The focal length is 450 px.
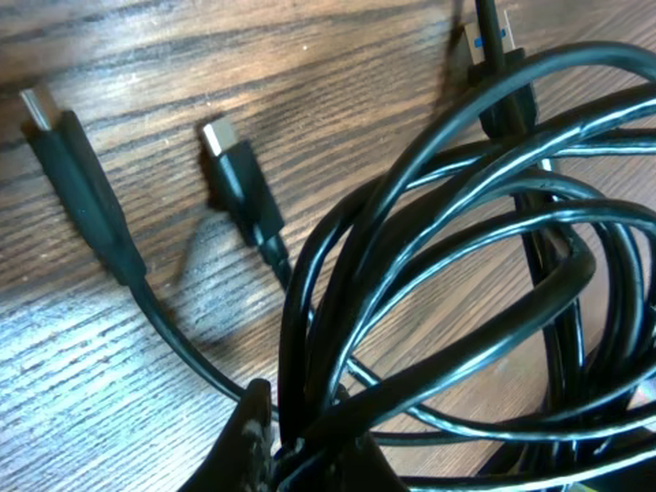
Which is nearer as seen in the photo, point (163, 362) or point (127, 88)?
point (127, 88)

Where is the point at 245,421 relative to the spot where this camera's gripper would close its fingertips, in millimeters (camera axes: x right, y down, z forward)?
(-8, -5, -23)

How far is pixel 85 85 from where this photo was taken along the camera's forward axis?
0.079m

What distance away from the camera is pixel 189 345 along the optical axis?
113 millimetres

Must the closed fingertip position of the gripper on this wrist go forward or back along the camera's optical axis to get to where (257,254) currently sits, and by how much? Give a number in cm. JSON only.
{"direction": "forward", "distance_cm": 2.5}

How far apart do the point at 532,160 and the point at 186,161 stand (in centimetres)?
7.1

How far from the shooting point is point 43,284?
0.087 meters

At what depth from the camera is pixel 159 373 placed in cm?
11.4

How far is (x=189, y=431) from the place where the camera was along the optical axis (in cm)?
12.9

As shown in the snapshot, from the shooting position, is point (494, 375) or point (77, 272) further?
point (494, 375)

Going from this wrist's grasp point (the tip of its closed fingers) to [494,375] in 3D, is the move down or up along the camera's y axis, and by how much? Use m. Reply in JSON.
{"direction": "down", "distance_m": 0.045}

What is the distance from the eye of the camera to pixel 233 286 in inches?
4.67

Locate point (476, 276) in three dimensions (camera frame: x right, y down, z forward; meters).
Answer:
(0.068, 0.014, 0.208)

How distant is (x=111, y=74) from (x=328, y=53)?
0.052 metres

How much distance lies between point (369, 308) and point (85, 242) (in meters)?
0.060

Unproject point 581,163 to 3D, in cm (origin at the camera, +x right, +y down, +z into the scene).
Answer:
(13.1, -4.3, 23.5)

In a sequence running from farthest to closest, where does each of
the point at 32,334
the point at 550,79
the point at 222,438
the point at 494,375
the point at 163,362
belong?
the point at 494,375 > the point at 550,79 > the point at 163,362 > the point at 32,334 > the point at 222,438

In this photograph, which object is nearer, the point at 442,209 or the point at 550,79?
the point at 442,209

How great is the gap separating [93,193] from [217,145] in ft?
0.093

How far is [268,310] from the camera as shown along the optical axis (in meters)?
0.131

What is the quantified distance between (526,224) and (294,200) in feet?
0.189

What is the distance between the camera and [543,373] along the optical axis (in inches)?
13.29

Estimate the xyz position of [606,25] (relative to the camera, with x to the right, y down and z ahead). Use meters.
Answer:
(0.118, -0.094, 0.193)

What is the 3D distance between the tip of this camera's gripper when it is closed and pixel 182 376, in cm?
4.2

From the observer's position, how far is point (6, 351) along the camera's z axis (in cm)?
8.7

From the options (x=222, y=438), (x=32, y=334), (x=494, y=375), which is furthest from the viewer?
(x=494, y=375)

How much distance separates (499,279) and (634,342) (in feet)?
0.332
